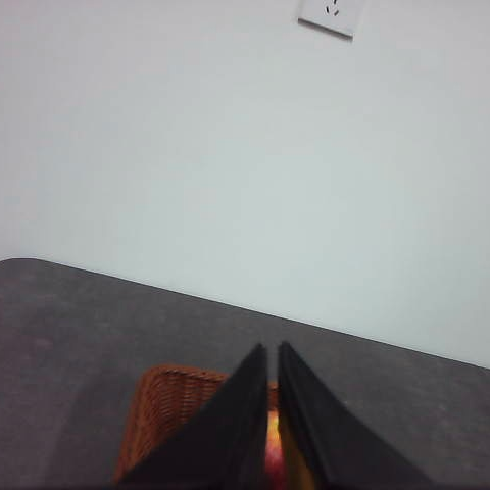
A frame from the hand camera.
To grab the basket @ (168, 409), do I steer left or right? Use a full sentence. -> For alignment with the basket @ (168, 409), the direction of travel is left.
How far must the end effector move forward until its tips are level with the basket @ (168, 409)? Use a full sentence. -> Ignoring sideways offset, the basket @ (168, 409) is ahead of the fingertips along the gripper's pointing direction by 29.0cm.
